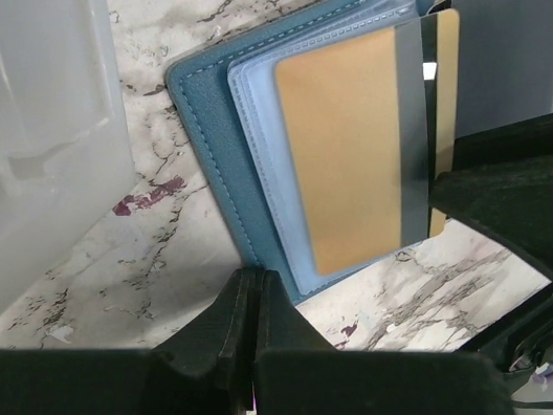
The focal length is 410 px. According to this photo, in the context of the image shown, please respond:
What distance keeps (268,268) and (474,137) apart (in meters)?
0.085

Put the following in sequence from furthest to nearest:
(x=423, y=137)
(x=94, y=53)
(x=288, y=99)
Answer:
(x=423, y=137), (x=288, y=99), (x=94, y=53)

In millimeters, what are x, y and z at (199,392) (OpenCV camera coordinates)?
(-9, 21, 45)

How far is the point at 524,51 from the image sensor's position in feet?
0.477

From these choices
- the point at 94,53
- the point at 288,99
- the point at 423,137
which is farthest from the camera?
the point at 423,137

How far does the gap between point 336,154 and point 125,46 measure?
0.068m

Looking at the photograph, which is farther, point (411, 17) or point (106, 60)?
point (411, 17)

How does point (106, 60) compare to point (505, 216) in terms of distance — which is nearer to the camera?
point (106, 60)

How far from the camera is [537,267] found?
0.410ft

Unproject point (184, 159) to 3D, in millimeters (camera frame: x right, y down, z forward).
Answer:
(-26, -14, 119)

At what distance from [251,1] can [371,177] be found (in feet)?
0.218

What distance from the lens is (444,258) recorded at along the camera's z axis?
21.8 cm

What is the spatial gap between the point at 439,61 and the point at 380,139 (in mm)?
29

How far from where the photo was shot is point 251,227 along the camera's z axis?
13.8 cm

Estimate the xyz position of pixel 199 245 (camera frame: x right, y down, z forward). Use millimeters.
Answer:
(-25, 13, 135)

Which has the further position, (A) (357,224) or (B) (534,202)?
(A) (357,224)

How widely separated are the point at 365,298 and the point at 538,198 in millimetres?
101

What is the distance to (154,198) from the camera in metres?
0.120

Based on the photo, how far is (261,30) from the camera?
0.111m

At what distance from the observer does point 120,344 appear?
0.138m

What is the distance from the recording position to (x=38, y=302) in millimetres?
116

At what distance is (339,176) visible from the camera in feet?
0.449

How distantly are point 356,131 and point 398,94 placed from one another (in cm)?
1.7
